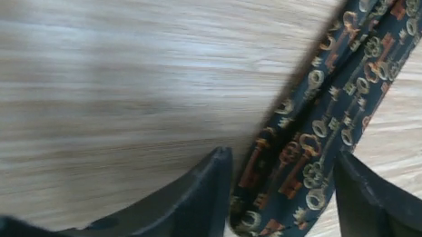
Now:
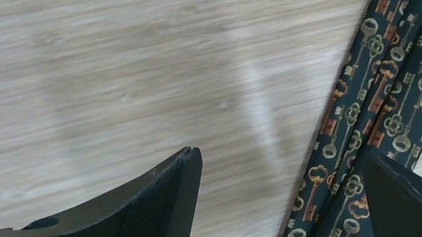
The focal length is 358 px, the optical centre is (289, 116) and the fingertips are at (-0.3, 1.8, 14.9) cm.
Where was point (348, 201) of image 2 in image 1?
[365, 60]
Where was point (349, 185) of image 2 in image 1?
[369, 45]
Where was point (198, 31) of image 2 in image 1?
out of view
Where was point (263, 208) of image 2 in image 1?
[288, 35]
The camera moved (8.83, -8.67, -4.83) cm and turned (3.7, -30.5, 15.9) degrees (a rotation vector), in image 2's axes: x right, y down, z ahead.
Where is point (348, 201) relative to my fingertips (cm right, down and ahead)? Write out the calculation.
Same point in image 1: (365, 60)
Lens distortion: small
Without the rotation = (365, 60) rotated by (-3.7, 30.5, -15.9) degrees = (587, 15)
Parallax in x = 587 - 348 = 239 px
Pixels from centre = 587 - 289 = 298 px
Depth = (focal length * move right - pixels from centre * move ahead) / parallax = (358 * 8.83 - 298 * (-4.83)) / 239 = (3161.14 - (-1439.34)) / 239 = 4600.48 / 239 = 19.2 cm
Right of the camera = (x - centre x) * depth / focal length = (348 - 289) * 19.2 / 358 = 3.2 cm
Down from the camera = (y - centre y) * depth / focal length = (201 - 116) * 19.2 / 358 = 4.6 cm
From the fingertips = (right, down, depth) - fingertips = (3.2, 4.6, 19.2) - (-0.3, 1.8, 14.9) = (3.5, 2.8, 4.3) cm
Between the fingers? no
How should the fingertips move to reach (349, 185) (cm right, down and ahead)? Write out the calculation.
Same point in image 1: (369, 45)
Lens distortion: small
Without the rotation = (369, 45) rotated by (-3.7, 30.5, -15.9) degrees = (586, -5)
Parallax in x = 586 - 349 = 237 px
Pixels from centre = 586 - 289 = 297 px
Depth = (focal length * move right - pixels from centre * move ahead) / parallax = (358 * 8.83 - 297 * (-4.83)) / 237 = (3161.14 - (-1434.51)) / 237 = 4595.65 / 237 = 19.4 cm
Right of the camera = (x - centre x) * depth / focal length = (349 - 289) * 19.4 / 358 = 3.3 cm
Down from the camera = (y - centre y) * depth / focal length = (185 - 116) * 19.4 / 358 = 3.7 cm
From the fingertips = (right, down, depth) - fingertips = (3.3, 3.7, 19.4) - (-0.3, 1.8, 14.9) = (3.6, 1.9, 4.5) cm
Between the fingers? no
